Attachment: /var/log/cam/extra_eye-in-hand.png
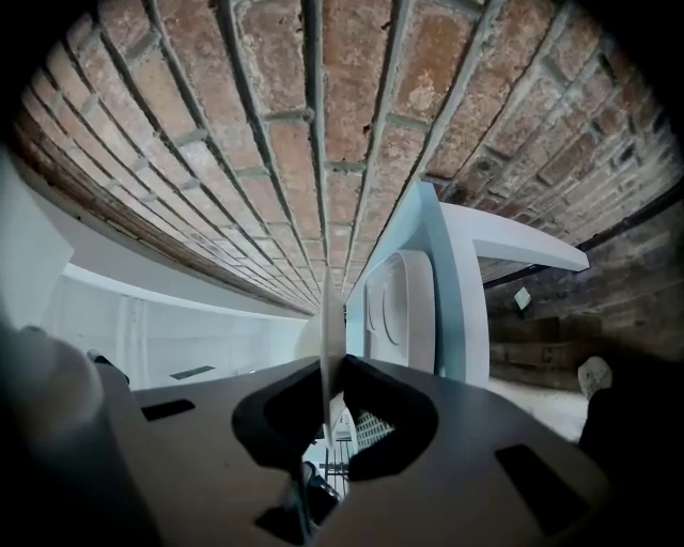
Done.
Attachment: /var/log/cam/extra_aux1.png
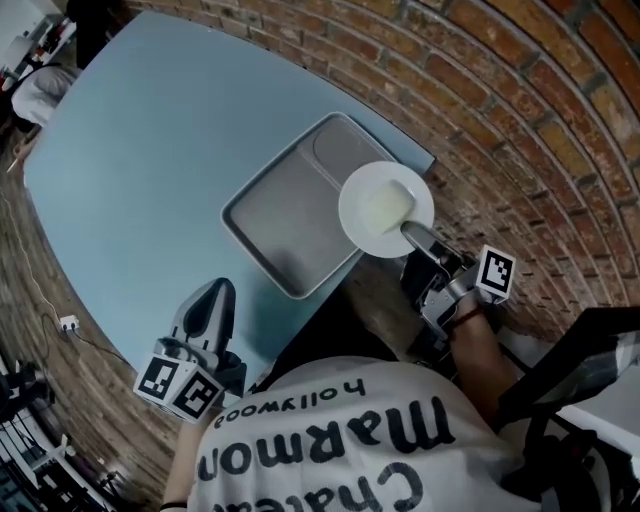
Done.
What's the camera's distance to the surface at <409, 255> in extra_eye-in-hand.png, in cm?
around 14.8 centimetres

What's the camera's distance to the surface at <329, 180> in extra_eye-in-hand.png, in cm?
around 19.8 centimetres

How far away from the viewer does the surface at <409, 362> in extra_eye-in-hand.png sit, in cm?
around 12.4 centimetres

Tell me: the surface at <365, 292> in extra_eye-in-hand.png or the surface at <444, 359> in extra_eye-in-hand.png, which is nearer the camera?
the surface at <444, 359> in extra_eye-in-hand.png

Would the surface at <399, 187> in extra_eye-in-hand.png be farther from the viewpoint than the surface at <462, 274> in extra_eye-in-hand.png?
yes

